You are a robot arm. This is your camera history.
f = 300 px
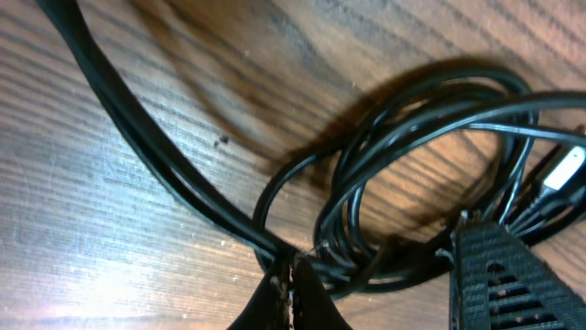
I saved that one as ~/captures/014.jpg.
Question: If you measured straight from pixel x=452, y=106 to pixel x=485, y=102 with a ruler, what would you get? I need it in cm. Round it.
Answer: 1 centimeter.

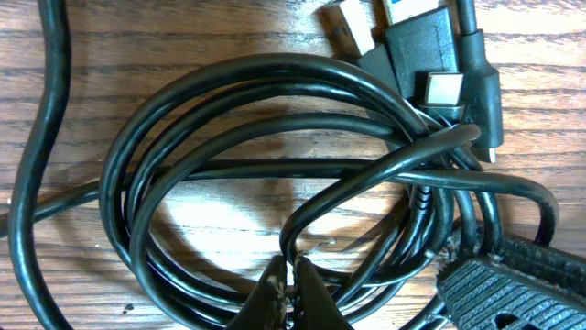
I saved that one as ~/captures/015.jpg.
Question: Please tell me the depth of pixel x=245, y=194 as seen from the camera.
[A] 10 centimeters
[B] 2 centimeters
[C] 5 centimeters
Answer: A

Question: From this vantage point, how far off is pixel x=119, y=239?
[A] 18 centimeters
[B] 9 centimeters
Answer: B

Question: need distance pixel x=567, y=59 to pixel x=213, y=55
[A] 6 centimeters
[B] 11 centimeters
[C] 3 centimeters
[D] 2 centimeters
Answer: B

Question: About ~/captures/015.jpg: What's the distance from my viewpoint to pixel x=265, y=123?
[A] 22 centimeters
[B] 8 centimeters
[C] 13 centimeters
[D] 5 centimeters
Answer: B

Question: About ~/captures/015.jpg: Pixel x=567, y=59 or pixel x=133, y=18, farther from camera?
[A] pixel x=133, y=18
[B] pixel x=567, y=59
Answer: B

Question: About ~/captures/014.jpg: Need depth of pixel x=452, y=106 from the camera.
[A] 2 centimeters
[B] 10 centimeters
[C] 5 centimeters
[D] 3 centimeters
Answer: B

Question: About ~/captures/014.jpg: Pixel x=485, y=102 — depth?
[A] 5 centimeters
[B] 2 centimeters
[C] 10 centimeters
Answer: C

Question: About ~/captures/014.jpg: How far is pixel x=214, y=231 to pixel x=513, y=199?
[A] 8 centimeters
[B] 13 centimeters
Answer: B

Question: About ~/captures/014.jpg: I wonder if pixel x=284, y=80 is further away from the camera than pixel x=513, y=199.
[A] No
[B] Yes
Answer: A

